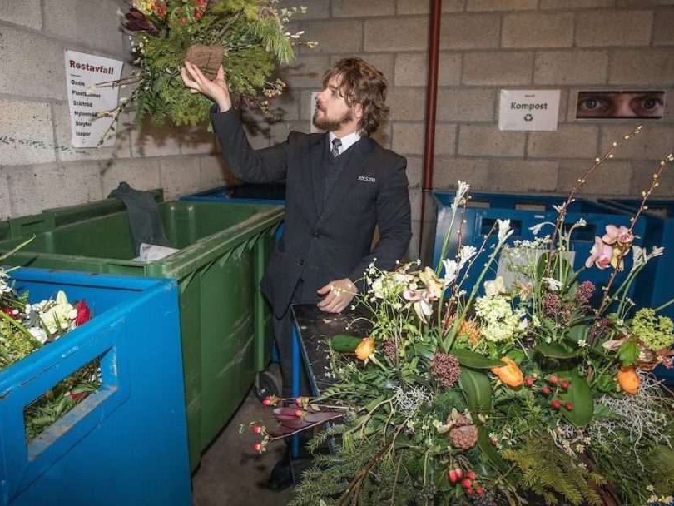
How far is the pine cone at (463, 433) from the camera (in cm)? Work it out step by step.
Edges: (463, 416), (463, 450)
Real size: about 5.8 cm
Size in pixels = 450 - 416 = 34 px
Focal length: about 460 px
Depth = focal length * real size / size in pixels = 460 * 5.8 / 34 = 78.5 cm
